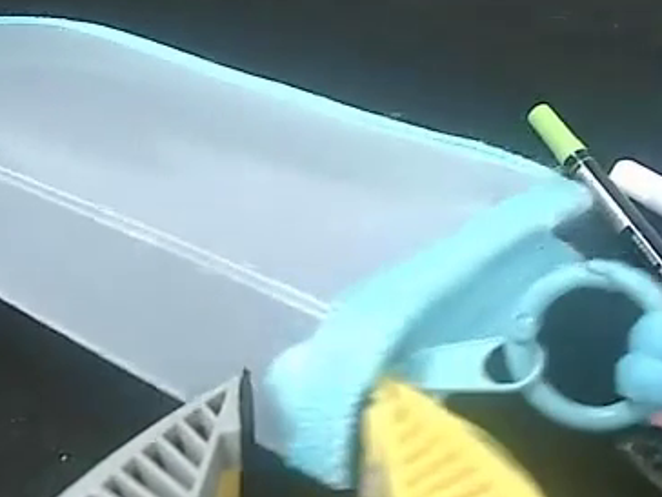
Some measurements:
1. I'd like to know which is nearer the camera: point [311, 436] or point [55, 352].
point [311, 436]
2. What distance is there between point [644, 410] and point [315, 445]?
0.058 m
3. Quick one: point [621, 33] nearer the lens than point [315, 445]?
no
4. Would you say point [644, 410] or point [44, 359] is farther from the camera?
point [44, 359]
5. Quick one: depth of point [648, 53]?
0.338 m
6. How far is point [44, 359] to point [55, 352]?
0.004 m
